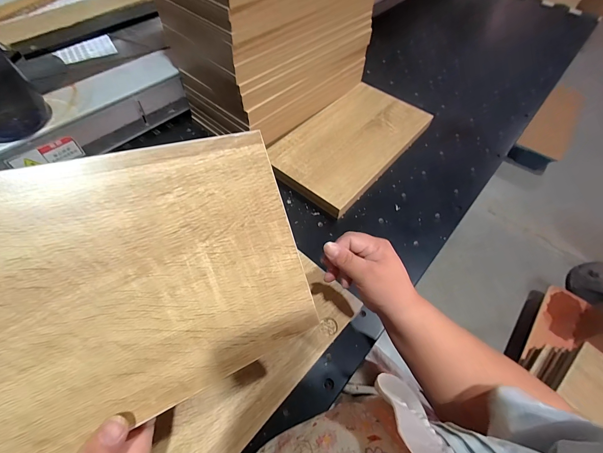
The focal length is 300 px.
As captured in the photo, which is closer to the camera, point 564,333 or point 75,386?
point 75,386

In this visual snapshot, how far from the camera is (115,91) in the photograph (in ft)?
1.804

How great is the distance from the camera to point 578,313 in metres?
1.244

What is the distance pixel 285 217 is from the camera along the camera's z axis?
28.8 cm

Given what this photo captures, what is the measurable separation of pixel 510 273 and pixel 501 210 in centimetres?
38.4

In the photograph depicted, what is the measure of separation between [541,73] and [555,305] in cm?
96.2

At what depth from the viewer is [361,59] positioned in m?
0.684

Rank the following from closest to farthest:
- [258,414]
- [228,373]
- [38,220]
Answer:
1. [38,220]
2. [228,373]
3. [258,414]

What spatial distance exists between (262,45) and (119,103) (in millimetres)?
281

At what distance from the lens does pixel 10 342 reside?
0.620ft

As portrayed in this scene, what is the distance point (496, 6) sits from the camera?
3.796 feet

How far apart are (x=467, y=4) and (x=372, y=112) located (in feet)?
2.737

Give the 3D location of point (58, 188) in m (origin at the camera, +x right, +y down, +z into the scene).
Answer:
(-0.170, -0.027, 0.208)

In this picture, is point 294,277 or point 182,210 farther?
point 294,277

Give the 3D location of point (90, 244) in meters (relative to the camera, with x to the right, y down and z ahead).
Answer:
(-0.152, 0.013, 0.213)

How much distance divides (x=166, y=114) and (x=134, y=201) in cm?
46.6

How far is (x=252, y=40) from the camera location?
452 millimetres

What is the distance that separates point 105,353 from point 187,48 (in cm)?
50.6

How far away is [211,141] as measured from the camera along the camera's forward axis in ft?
0.855

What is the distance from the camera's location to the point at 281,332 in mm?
278

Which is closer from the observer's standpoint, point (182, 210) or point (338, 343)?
point (182, 210)

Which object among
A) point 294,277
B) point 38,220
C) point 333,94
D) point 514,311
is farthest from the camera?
point 514,311

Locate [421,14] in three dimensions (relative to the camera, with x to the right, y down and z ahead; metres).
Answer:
(0.411, -0.729, 1.038)
